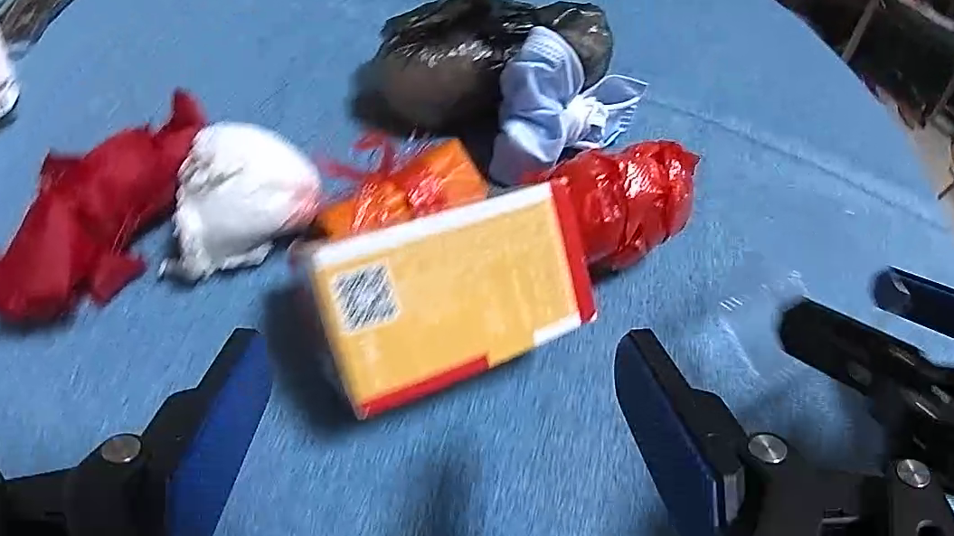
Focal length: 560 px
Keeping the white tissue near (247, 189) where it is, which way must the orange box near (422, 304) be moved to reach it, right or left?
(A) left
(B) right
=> (A)
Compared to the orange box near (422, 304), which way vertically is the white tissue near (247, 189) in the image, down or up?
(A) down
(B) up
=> (B)
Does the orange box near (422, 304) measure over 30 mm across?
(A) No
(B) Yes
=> (B)
